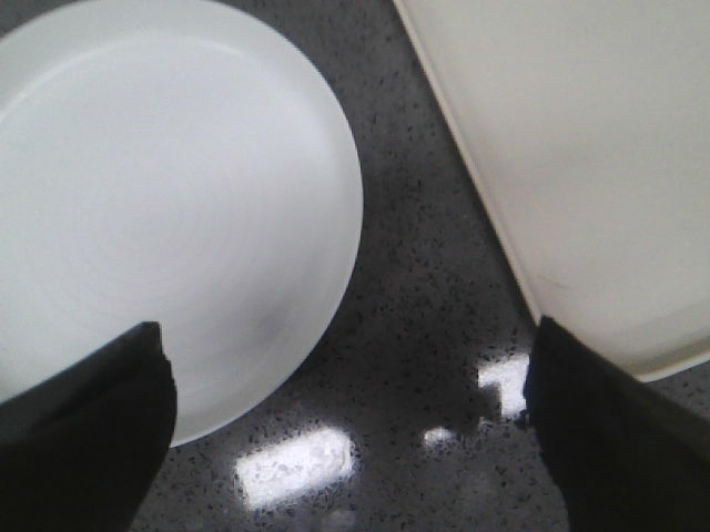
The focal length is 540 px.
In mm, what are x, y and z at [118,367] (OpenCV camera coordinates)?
(-38, 20, 87)

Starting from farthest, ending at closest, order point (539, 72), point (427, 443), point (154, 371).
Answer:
point (539, 72), point (427, 443), point (154, 371)

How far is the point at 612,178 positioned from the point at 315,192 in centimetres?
11.9

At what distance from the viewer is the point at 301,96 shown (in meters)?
0.224

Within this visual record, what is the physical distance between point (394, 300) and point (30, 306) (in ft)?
0.479

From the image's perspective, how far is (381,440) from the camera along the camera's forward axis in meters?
0.209

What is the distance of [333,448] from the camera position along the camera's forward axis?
0.209 meters

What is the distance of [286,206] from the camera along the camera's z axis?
224mm

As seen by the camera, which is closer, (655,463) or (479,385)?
(655,463)

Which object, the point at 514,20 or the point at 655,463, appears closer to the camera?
the point at 655,463

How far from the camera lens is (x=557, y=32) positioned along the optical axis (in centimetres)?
23.2

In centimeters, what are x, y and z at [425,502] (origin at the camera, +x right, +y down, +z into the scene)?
(2.6, 9.7, 20.4)

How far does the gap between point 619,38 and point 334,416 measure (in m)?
0.194

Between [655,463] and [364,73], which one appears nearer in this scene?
[655,463]

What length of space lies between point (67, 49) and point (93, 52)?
0.011m

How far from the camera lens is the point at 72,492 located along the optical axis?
74 millimetres

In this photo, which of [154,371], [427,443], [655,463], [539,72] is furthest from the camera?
[539,72]

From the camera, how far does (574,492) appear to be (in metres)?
0.093

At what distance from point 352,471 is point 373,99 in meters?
0.151

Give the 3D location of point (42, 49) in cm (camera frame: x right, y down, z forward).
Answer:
(-13.2, -8.1, 23.1)

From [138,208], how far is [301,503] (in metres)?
0.134

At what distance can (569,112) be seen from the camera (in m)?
0.225

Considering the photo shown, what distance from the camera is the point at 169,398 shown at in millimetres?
101
